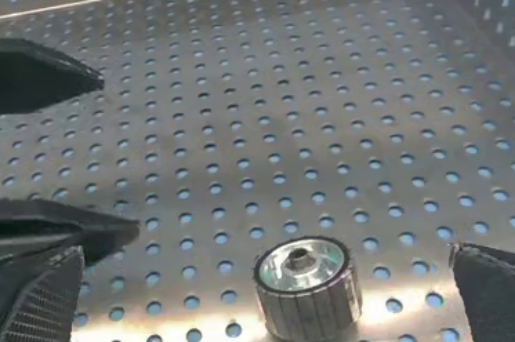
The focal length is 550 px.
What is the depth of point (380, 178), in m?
0.250
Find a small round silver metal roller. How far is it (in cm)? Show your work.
Pixel: (304, 277)
Endpoints: (295, 241), (320, 340)
Size in the image = sqrt((320 - 295)**2 + (340 - 241)**2) = 102 px
Physical size ~ 3.6 cm
Distance from the camera = focal length * physical size / size in the image = 550 * 3.6 / 102 = 19.4 cm
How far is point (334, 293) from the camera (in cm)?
18.1
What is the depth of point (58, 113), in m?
0.315
